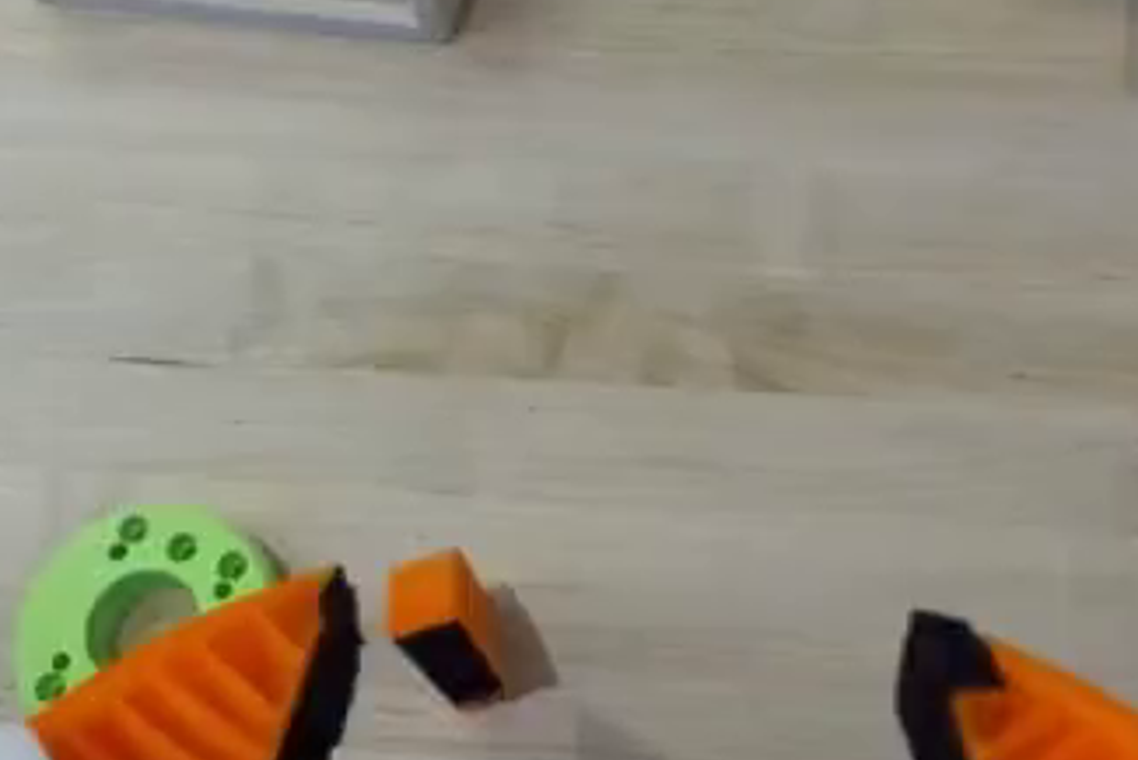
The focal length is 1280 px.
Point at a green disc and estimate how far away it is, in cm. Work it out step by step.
Position in the image: (159, 562)
Endpoints: (16, 642), (229, 527)
Apparent span = sqrt((229 - 16)^2 + (642 - 527)^2) = 242 px
Real span ≈ 7.8 cm
Depth = focal length * real span / apparent span = 1280 * 7.8 / 242 = 41.3 cm
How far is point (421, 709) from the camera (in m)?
0.42
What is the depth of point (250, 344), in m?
0.47
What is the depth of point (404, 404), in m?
0.46
